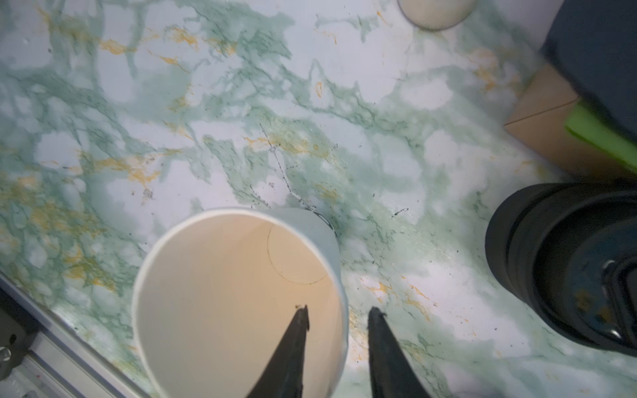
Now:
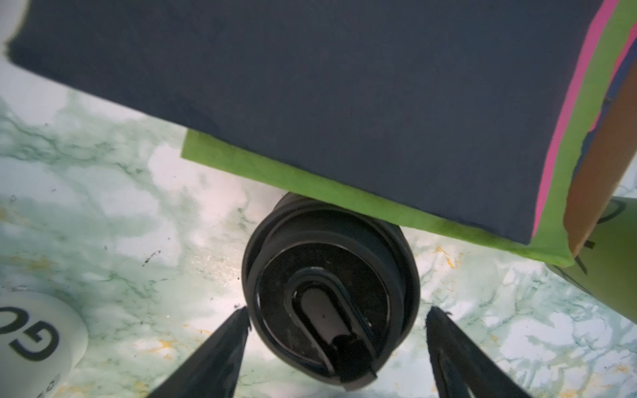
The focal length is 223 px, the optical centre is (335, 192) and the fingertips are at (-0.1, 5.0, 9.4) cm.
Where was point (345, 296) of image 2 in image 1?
out of view
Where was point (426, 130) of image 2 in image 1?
out of view
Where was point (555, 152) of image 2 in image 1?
out of view
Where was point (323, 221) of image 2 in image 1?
out of view
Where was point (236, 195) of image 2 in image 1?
[480, 180]
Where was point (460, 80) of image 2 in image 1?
out of view
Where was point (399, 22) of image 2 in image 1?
out of view
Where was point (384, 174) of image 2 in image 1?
out of view
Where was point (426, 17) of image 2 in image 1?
out of view
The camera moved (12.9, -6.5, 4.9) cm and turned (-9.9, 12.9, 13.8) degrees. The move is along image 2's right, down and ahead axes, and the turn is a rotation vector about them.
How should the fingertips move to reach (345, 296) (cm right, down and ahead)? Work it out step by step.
Same point in image 1: out of view, so can't triangulate
Estimated depth: about 9.2 cm
Right of the camera: about 0.4 cm
Down from the camera: about 4.0 cm
From the fingertips = (right, down, depth) - fingertips = (0.4, 4.0, 9.2) - (-0.1, 5.0, 9.4) = (0.5, -1.0, -0.2) cm
Between the fingers? maybe
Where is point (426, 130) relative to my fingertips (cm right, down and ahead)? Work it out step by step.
Same point in image 1: out of view, so can't triangulate
Estimated depth: about 9.3 cm
Right of the camera: about 3.7 cm
Down from the camera: about -2.4 cm
From the fingertips = (right, down, depth) - fingertips = (3.7, -2.4, 9.3) - (-0.1, 5.0, 9.4) = (3.8, -7.4, -0.1) cm
Between the fingers? no
